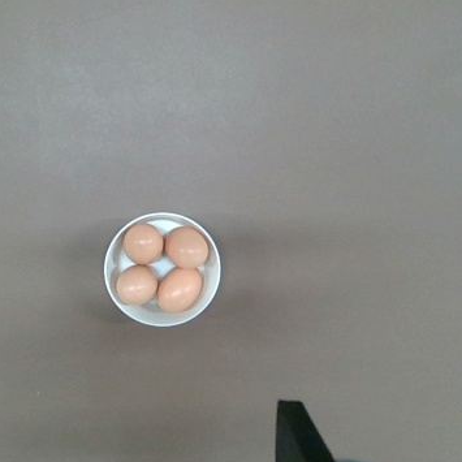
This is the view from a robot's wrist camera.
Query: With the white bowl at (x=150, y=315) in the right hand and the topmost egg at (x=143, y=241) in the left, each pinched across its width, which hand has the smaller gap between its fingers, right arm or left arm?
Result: left arm
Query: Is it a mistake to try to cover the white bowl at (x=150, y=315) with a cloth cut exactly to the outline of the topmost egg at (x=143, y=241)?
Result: yes
